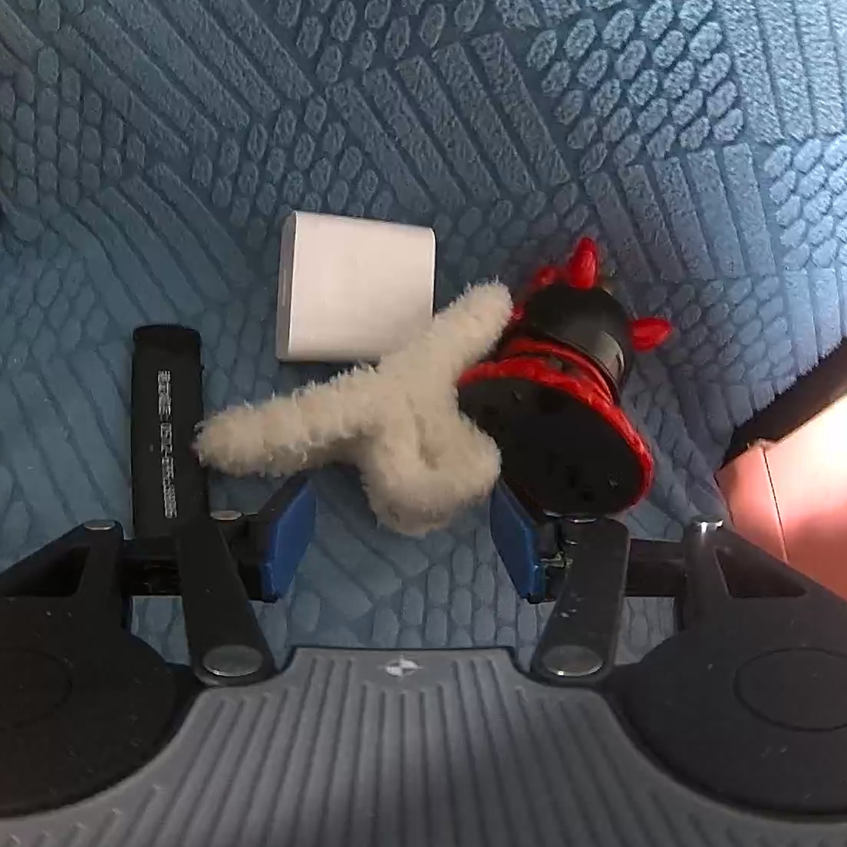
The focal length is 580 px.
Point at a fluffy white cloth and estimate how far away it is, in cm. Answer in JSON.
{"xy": [390, 419], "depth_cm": 16.6}
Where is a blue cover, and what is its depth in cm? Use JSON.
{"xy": [760, 84], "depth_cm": 13.8}
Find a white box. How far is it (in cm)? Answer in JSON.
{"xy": [356, 284], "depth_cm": 19.4}
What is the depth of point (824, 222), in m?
0.166
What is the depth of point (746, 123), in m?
0.151
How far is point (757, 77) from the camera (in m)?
0.137
